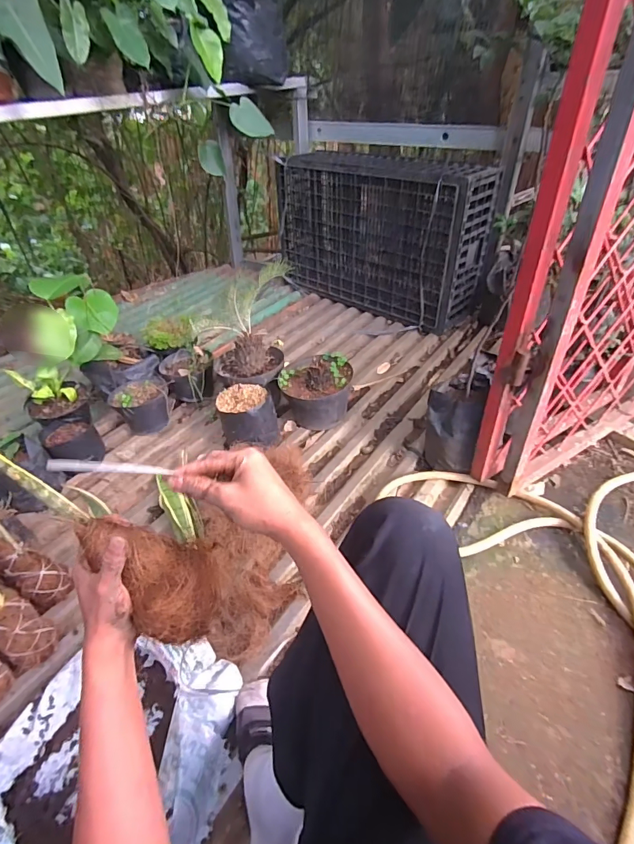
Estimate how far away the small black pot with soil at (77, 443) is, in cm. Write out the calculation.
Opposite edges: (40, 439), (104, 443)
Real size: about 18.1 cm
Size in pixels = sqrt((104 - 40)^2 + (443 - 439)^2) = 64 px
Focal length: about 420 px
Distance from the camera = focal length * real size / size in pixels = 420 * 18.1 / 64 = 118.8 cm
